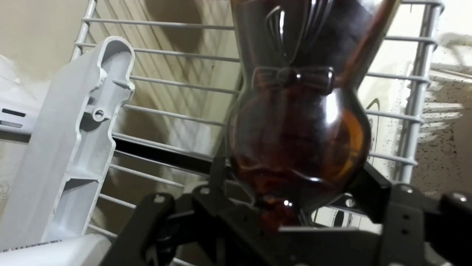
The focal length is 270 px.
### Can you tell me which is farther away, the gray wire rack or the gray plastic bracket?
The gray plastic bracket.

